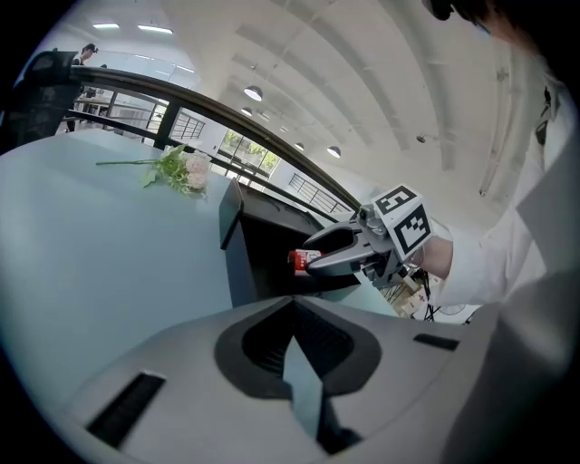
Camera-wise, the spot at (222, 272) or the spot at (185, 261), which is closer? Closer: the spot at (185, 261)
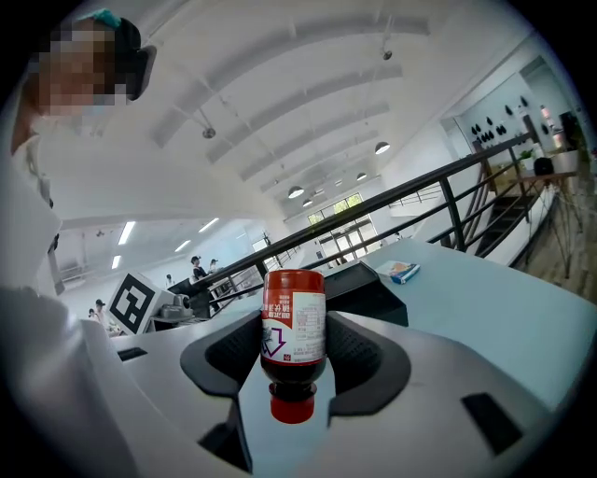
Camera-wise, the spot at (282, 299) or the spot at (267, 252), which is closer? Closer: the spot at (282, 299)
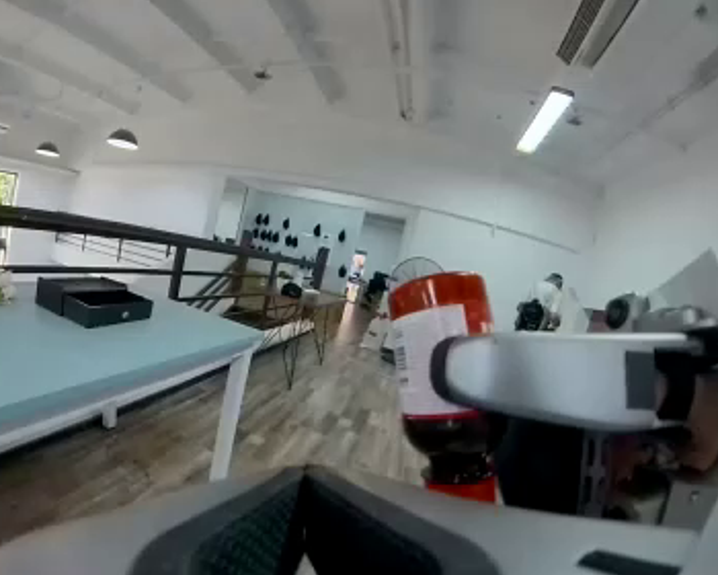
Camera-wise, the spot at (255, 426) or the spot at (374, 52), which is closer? Closer: the spot at (255, 426)
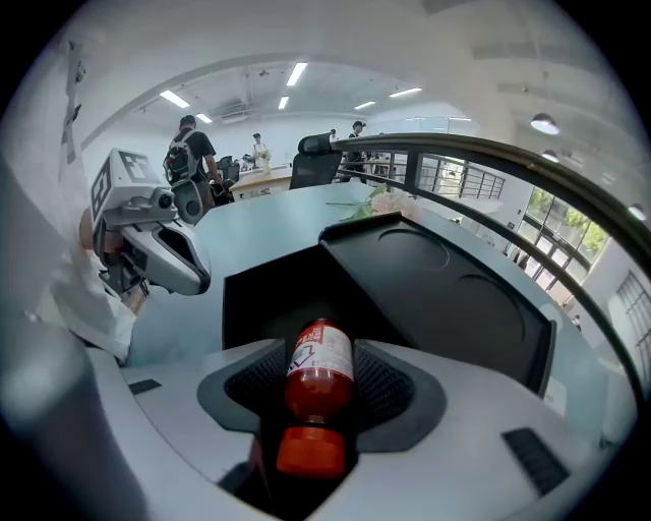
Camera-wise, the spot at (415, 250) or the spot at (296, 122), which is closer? Closer: the spot at (415, 250)
